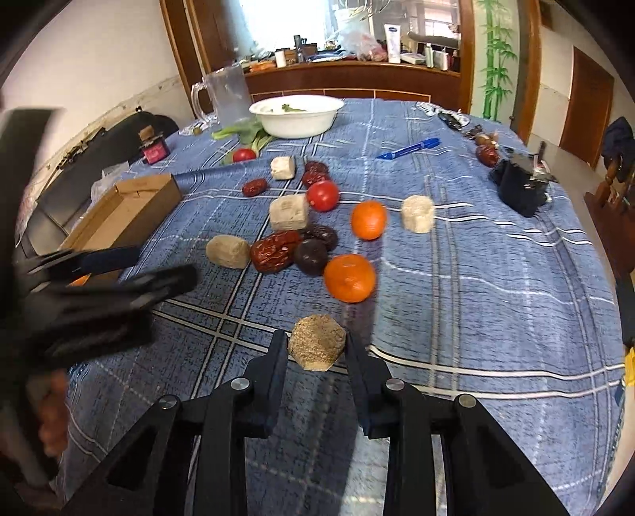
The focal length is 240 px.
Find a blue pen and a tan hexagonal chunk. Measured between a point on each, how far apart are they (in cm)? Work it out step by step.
Blue pen: pixel (409, 149), depth ≈ 28.3 cm
Tan hexagonal chunk: pixel (316, 347), depth ≈ 11.3 cm
Offset across the image ≈ 24.2 cm
Depth offset = 28.3 - 11.3 = 17.0 cm
Straight-line distance = √(offset across the image² + depth offset²) = √(24.2² + 17.0²) = 29.6 cm
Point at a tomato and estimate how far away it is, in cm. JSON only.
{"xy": [322, 195], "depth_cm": 21.4}
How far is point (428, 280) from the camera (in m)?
0.166
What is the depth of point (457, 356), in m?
0.129
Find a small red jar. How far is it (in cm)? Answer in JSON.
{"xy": [155, 149], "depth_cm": 40.3}
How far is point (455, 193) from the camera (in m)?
0.218
